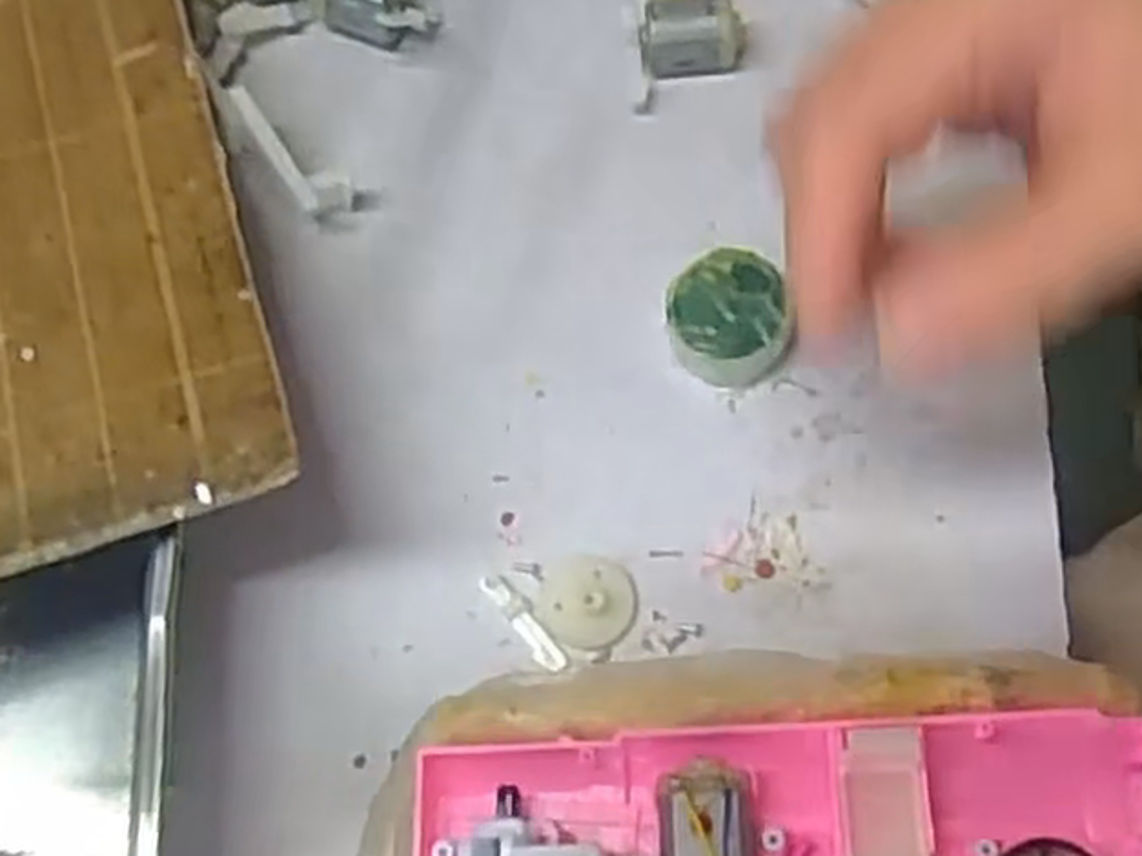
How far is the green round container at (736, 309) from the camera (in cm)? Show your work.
Endpoints: (728, 246), (728, 389)
Physical size ~ 3.8 cm
Apparent size = 389 - 246 = 143 px
Focal length ~ 1260 px
Depth = focal length * physical size / apparent size = 1260 * 3.8 / 143 = 33.5 cm
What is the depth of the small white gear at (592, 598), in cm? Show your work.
Endpoints: (532, 606), (639, 606)
Physical size ~ 2.7 cm
Apparent size = 639 - 532 = 107 px
Depth = focal length * physical size / apparent size = 1260 * 2.7 / 107 = 31.8 cm
